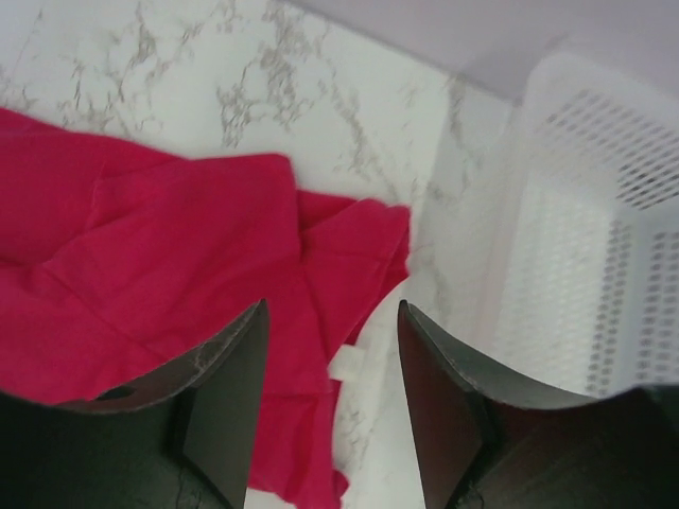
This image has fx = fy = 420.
Locate a white tag with one point. Write "None" for anything that's not in the picture. x=349, y=366
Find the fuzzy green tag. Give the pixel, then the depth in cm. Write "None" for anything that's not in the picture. None
What's the as-the-crow-flies distance from the spot at x=524, y=306 to the spot at x=245, y=463 (cm)? Just the number. 32.3
